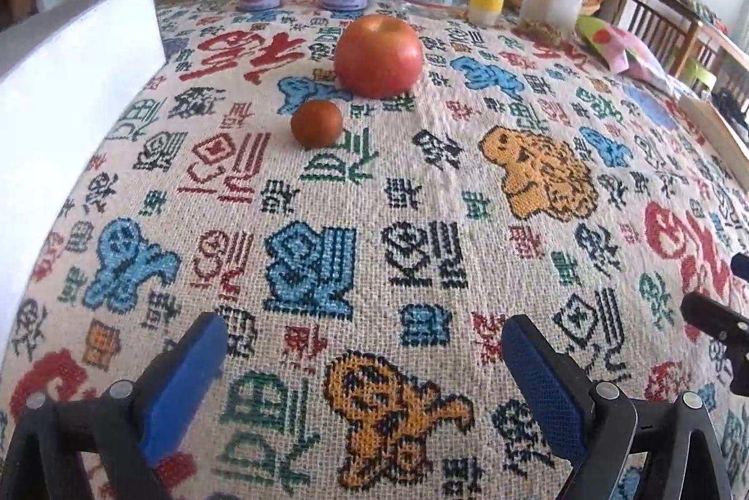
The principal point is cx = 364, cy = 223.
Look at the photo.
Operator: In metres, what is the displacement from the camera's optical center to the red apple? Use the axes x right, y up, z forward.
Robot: (0.011, 0.114, 0.225)
